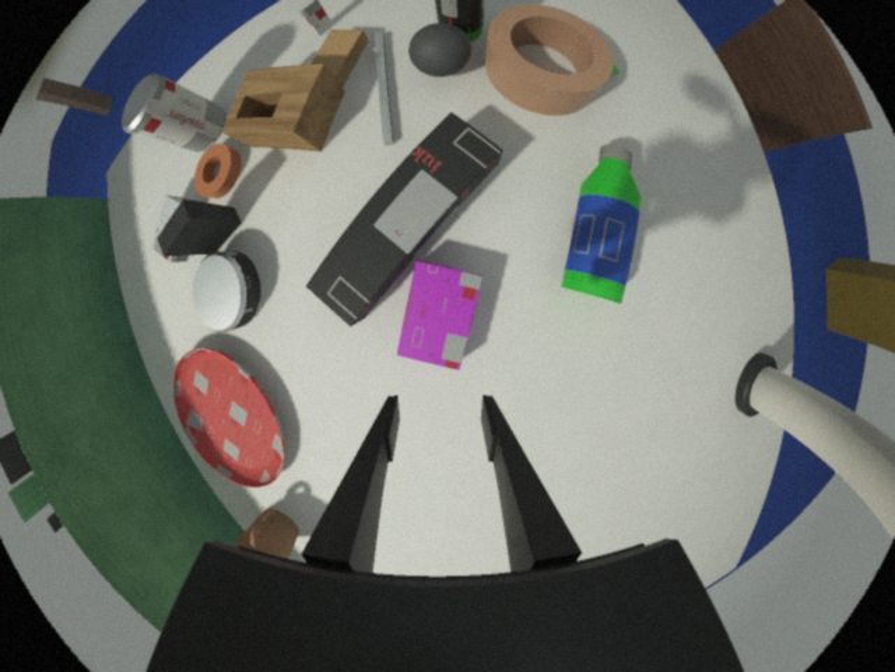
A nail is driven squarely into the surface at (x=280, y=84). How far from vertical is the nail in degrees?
1°
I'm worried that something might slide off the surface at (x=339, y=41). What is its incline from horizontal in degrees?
0°
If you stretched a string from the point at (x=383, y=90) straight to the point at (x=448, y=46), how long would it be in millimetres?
77 mm
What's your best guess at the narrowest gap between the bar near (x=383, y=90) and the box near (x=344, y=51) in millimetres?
8 mm
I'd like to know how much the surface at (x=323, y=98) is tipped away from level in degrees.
90°
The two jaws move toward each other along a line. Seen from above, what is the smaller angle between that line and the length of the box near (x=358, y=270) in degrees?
49°
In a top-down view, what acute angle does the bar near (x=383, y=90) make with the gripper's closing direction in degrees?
83°
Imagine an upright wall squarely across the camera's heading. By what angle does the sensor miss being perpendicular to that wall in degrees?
14°
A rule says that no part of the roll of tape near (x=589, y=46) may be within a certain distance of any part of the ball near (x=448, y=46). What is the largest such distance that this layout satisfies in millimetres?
14 mm
